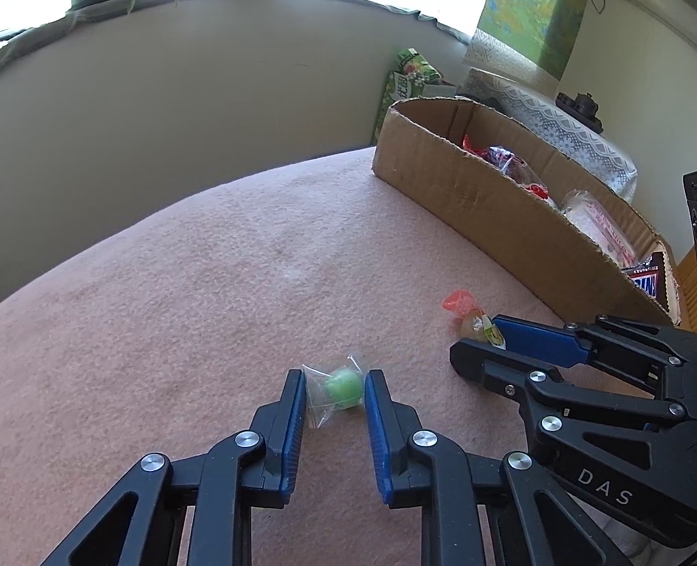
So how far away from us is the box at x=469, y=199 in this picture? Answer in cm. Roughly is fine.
19 centimetres, roughly.
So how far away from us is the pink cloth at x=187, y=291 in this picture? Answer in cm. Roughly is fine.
15 centimetres, roughly.
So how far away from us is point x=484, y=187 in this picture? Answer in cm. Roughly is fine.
18 centimetres, roughly.
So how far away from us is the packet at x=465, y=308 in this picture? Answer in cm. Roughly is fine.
15 centimetres, roughly.
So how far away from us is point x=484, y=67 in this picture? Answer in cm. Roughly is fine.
90 centimetres, roughly.
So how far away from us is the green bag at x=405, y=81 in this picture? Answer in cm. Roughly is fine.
69 centimetres, roughly.
